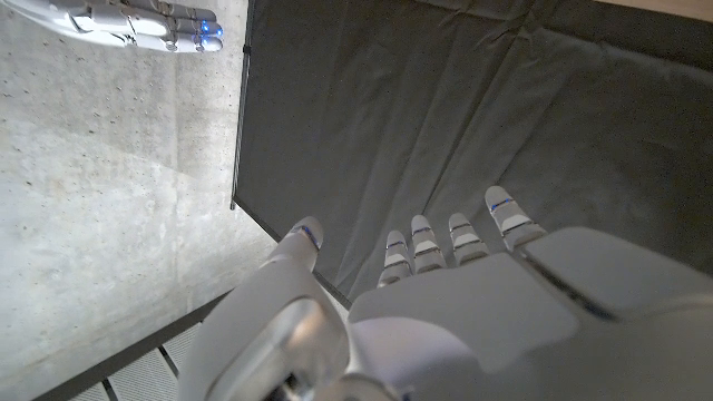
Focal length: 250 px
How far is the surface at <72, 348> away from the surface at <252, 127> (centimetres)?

111.0 cm.

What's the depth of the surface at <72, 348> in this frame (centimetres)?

100.9 cm.

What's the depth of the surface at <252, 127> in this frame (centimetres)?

96.2 cm.

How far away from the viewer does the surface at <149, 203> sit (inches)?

39.0 in.

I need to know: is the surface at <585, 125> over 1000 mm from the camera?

No.

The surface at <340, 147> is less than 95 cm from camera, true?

Yes.

